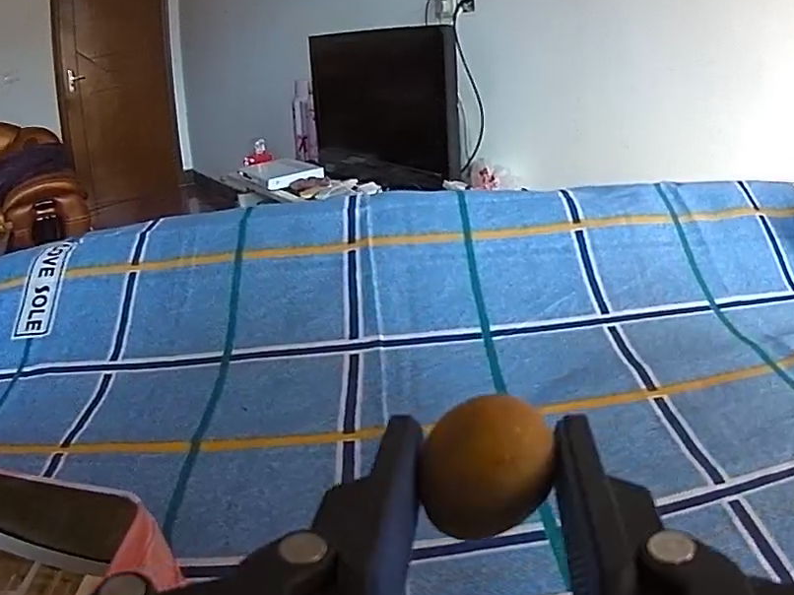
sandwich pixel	no sandwich in view
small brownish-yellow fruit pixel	[488, 465]
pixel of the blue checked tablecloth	[504, 318]
